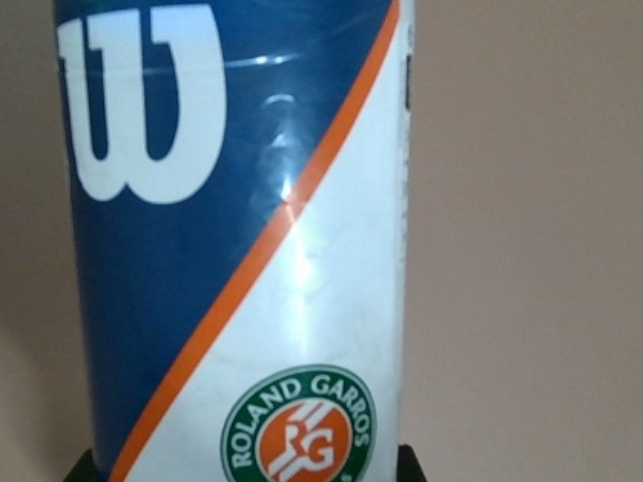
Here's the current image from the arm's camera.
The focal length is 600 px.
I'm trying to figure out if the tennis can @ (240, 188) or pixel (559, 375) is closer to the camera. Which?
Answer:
the tennis can @ (240, 188)
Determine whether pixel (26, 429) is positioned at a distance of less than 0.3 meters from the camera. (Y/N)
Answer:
Y.
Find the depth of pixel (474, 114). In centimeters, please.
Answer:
26.6 centimeters, roughly.
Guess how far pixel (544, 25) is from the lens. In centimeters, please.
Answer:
27.2 centimeters, roughly.
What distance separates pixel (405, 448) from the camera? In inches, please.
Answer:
The depth is 6.0 inches.
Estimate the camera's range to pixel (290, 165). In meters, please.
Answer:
Its depth is about 0.098 meters.
